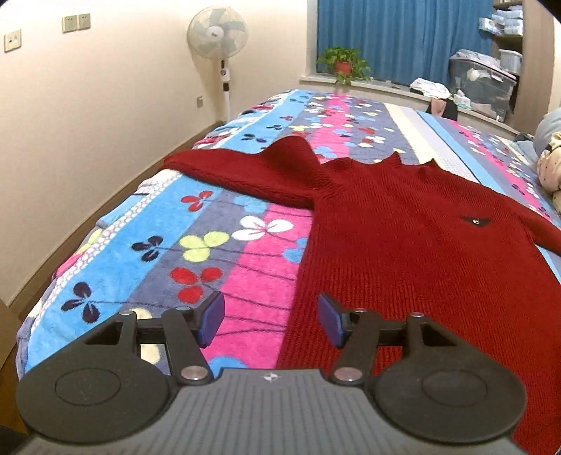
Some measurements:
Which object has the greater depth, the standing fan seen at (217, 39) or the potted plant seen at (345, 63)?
the potted plant
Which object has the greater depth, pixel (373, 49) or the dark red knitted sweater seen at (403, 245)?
pixel (373, 49)
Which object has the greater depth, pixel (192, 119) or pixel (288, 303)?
pixel (192, 119)
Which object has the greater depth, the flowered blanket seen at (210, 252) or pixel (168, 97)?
pixel (168, 97)
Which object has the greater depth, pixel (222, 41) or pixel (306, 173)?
pixel (222, 41)
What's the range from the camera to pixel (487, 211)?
roughly 0.40 meters
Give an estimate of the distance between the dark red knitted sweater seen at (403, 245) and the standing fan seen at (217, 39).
roughly 1.83 meters
